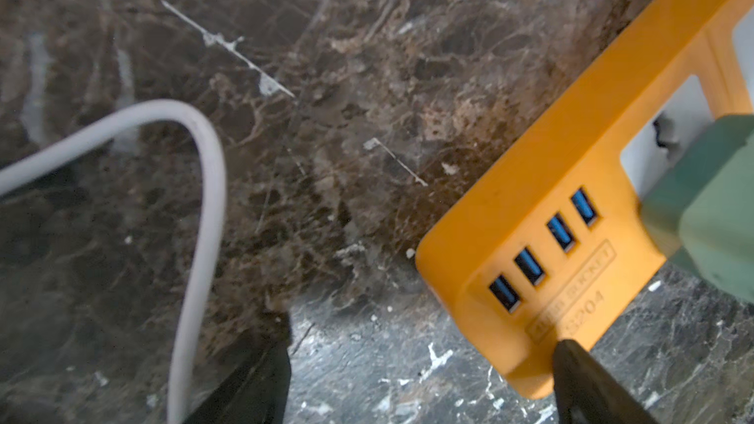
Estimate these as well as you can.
> How far does the strip at column 589, row 130 sit to either side of the jaws (metres)?
right 0.049
> how far ahead along the gripper direction is the strip at column 589, row 130
Give it in metres. Leave out the unit.
0.027
> Up or down in my own frame, to aim at the strip at column 589, row 130?
up
